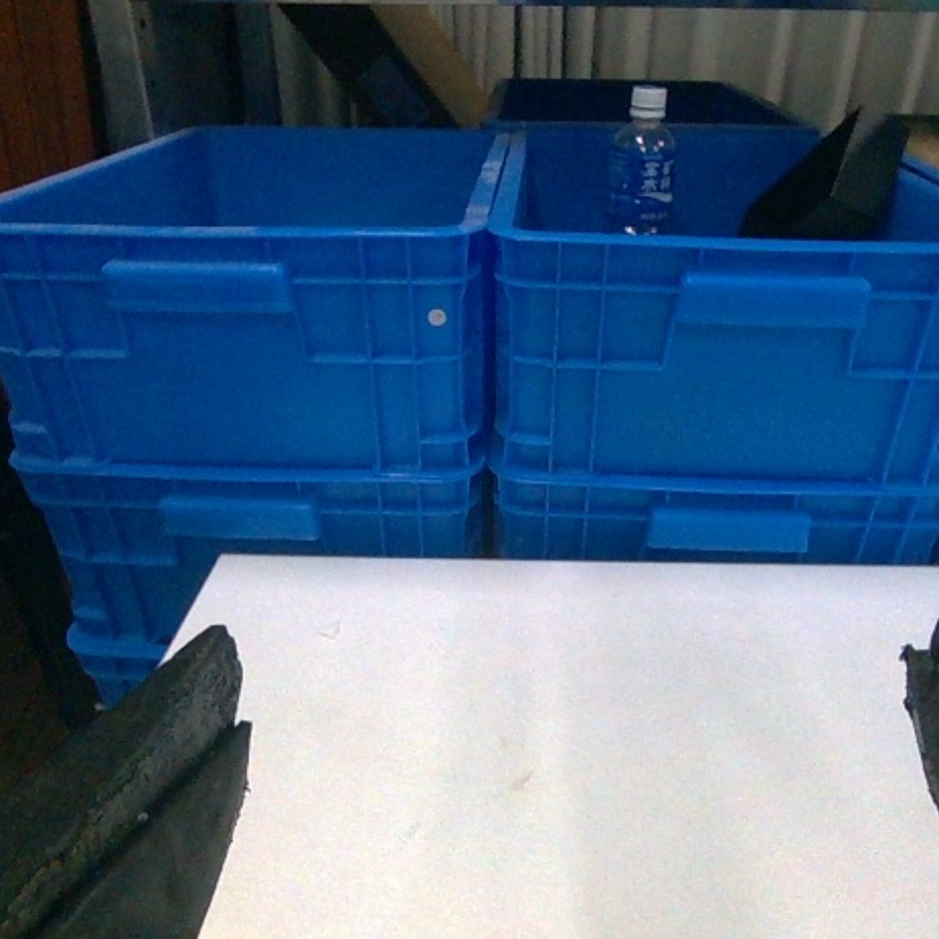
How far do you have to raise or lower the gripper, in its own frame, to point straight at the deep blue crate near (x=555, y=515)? 228 millimetres down
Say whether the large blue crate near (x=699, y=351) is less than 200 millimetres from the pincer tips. No
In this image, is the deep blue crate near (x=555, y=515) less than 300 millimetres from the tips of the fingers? No
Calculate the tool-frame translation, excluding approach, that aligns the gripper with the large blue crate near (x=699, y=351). 102 millimetres right, 111 millimetres down
